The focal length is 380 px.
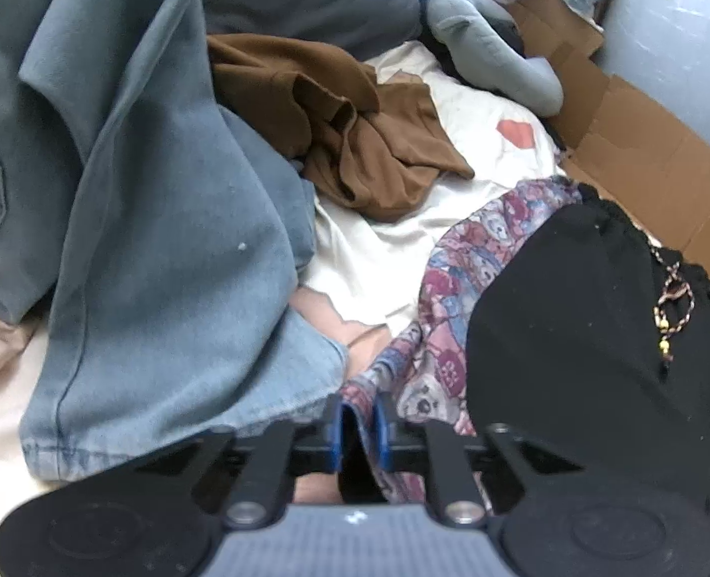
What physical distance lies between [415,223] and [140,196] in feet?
0.736

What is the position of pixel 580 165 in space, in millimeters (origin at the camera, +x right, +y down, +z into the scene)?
(458, -260, 628)

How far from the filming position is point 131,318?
0.599 ft

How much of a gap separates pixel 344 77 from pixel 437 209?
0.163 m

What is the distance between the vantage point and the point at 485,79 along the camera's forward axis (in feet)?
1.548

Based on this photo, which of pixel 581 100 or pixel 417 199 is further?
pixel 581 100

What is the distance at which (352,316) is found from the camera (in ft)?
0.814

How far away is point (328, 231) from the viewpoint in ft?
0.915

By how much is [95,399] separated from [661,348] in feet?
1.534

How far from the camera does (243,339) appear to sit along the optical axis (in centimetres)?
19.2

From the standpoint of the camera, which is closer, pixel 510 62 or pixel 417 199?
pixel 417 199

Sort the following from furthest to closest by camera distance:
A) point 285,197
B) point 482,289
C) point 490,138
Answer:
point 490,138 → point 482,289 → point 285,197

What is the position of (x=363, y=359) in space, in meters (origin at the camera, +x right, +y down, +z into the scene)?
(0.005, 0.043, 0.219)

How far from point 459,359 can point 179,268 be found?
7.02 inches

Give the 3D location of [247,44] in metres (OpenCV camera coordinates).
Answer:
(-0.109, -0.252, 0.308)

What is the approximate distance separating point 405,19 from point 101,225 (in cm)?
52.0

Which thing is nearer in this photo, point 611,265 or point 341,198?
point 341,198

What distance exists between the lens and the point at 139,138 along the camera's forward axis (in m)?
0.163

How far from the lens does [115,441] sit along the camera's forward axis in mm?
144

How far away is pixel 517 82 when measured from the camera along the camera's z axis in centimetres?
46.0

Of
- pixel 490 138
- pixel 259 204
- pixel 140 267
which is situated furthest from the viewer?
pixel 490 138

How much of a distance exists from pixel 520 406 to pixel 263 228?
7.74 inches

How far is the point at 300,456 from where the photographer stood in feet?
0.294
